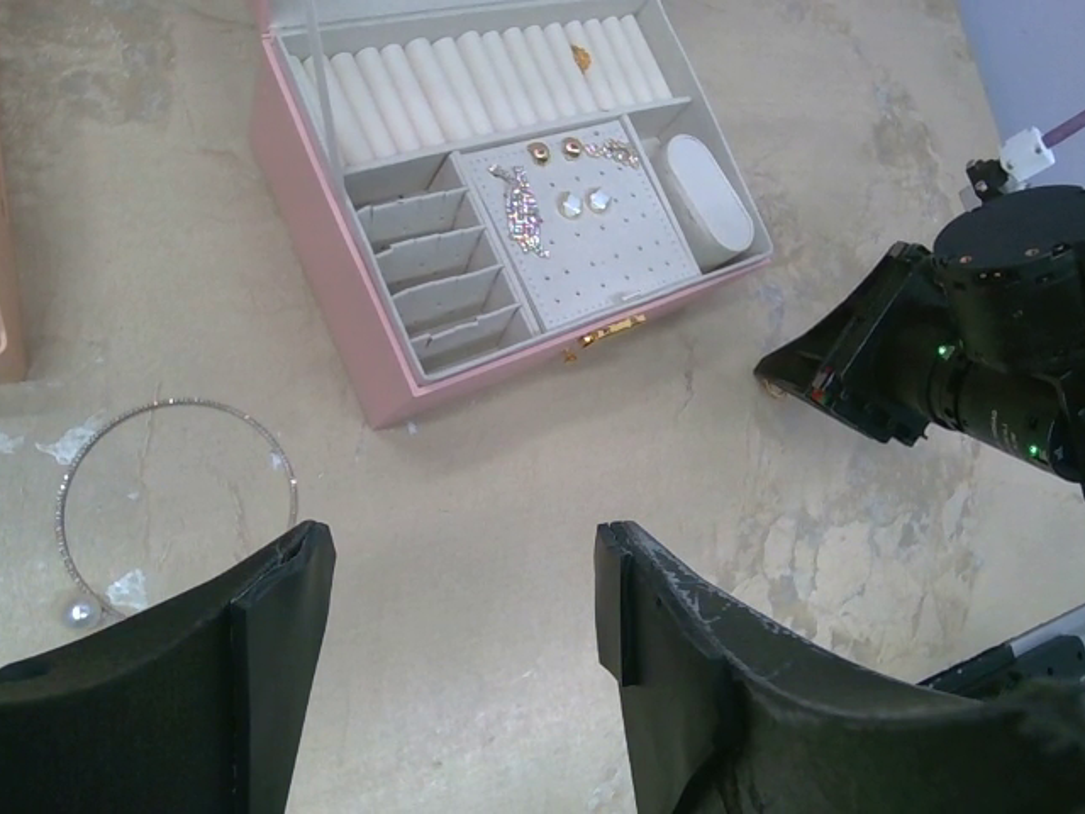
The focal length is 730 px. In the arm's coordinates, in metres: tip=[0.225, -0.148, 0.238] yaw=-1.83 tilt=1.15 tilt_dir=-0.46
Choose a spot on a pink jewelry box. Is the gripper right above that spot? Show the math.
Pink jewelry box: at (412, 263)
Spot straight below the gripper: (307, 584)
Error right in the picture ~ 0.025 m
Error up in the picture ~ 0.138 m
Picture right, in the arm's axes = (cos(yaw), sin(yaw)) = (cos(-1.83), sin(-1.83)) = (-0.256, -0.967)
Picture up, in the arm's axes = (-sin(yaw), cos(yaw)) = (0.967, -0.256)
Move = error right * picture right + error up * picture up = 0.025 * (-0.256, -0.967) + 0.138 * (0.967, -0.256) = (0.127, -0.060) m
Target = tip + move = (0.225, -0.148) + (0.127, -0.060) = (0.352, -0.208) m
Length of the move = sqrt(0.127**2 + (-0.060)**2) = 0.140 m
Lined up (within 0.02 m)? 0.140 >= 0.02, so no
